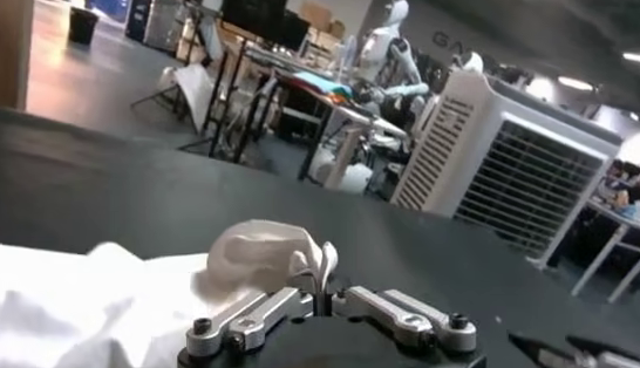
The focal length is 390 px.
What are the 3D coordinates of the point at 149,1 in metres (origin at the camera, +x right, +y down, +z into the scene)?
(-2.564, -2.727, 5.675)

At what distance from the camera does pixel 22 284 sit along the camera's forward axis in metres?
0.269

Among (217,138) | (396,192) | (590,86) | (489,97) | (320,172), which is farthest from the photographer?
(590,86)

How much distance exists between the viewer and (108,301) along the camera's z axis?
282mm

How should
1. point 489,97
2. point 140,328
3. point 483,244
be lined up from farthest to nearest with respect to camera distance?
point 489,97
point 483,244
point 140,328

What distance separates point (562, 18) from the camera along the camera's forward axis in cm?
682.8

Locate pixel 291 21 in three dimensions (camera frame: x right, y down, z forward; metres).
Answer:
(-0.303, -1.677, 4.002)

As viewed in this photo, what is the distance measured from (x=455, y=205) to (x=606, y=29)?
7.161 m

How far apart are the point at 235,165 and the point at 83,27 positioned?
4.948 metres

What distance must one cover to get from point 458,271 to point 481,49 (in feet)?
24.855

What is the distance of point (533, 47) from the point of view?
278.11 inches

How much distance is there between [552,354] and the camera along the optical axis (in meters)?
0.295

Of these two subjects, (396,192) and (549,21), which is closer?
(396,192)

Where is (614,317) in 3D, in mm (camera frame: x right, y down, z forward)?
(2320, 1050, 3097)

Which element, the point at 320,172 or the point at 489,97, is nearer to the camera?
the point at 489,97

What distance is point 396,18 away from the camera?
2823mm

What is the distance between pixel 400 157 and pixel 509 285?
1178 mm

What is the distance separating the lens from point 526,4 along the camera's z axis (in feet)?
22.593

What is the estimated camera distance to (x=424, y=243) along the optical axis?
67.4 centimetres

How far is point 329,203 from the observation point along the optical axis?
0.657 meters

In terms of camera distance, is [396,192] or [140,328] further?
[396,192]

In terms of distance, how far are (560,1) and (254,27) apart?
681.2 cm

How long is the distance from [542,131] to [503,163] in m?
0.161
